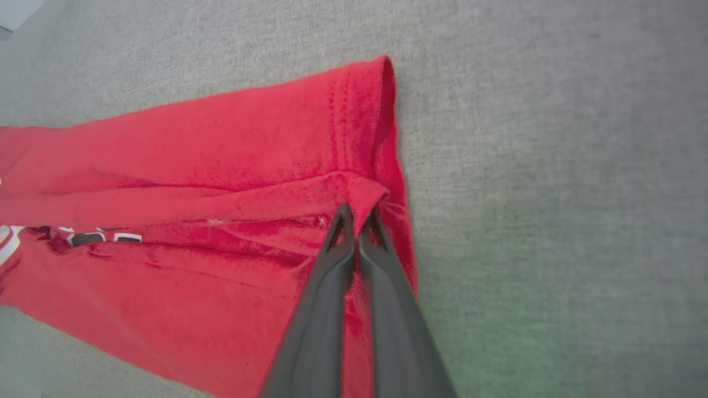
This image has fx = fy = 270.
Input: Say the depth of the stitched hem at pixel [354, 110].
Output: ~9.9 cm
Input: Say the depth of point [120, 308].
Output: ~14.6 cm
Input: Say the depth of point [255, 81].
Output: ~13.9 cm
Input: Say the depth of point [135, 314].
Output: ~14.2 cm
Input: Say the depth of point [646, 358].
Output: ~7.7 cm
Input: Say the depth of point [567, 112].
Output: ~9.1 cm
